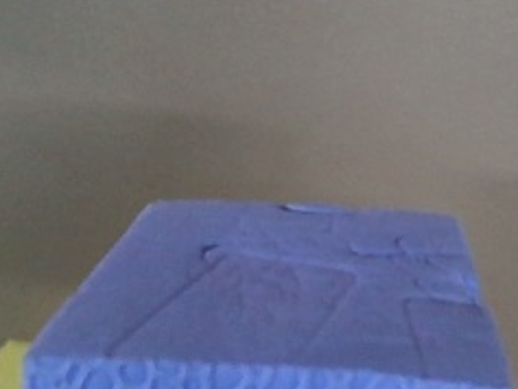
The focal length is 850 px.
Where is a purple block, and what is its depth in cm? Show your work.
Location: (289, 366)
Edge pixels: (34, 344), (508, 388)
Span in the image = √((508 - 34)² + (388 - 344)²) = 476 px
Actual span ≈ 6.0 cm
Distance = focal length · actual span / span in the image = 850 · 6.0 / 476 = 10.7 cm
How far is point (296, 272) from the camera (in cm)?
13.6
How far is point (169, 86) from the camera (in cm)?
28.5
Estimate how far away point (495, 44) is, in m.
0.266
